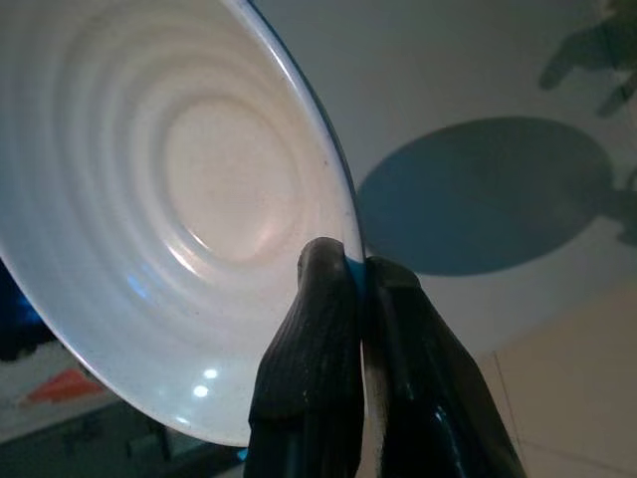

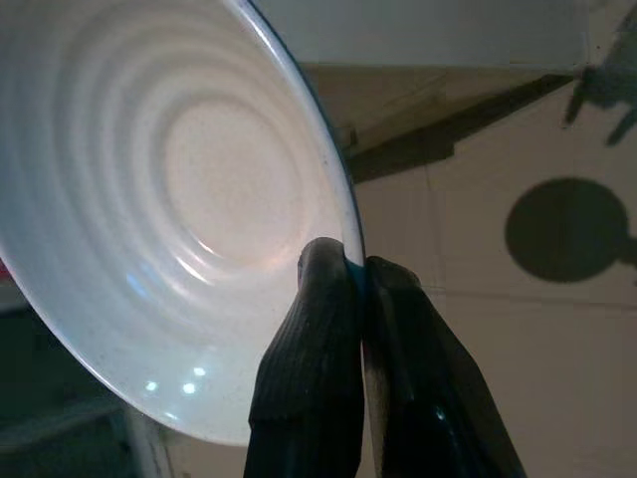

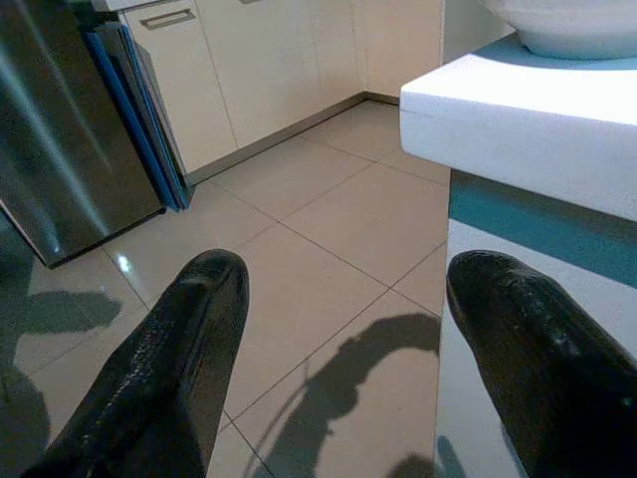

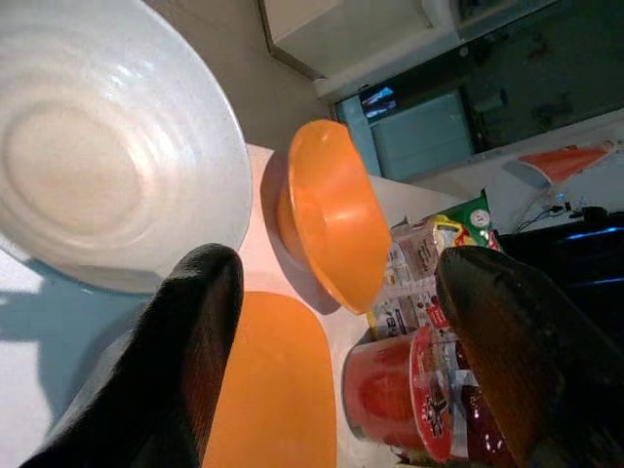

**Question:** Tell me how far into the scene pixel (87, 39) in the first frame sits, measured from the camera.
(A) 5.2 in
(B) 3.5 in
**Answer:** (A) 5.2 in

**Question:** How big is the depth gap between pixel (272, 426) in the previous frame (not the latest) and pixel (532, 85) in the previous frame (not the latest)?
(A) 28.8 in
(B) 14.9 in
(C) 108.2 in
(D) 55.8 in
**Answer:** (A) 28.8 in

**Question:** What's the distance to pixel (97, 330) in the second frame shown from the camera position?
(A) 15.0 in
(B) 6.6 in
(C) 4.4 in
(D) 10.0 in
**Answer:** (B) 6.6 in

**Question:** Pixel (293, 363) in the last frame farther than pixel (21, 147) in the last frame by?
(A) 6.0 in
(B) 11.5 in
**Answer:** (A) 6.0 in

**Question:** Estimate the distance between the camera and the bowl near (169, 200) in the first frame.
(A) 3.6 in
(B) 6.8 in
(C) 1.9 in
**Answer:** (B) 6.8 in

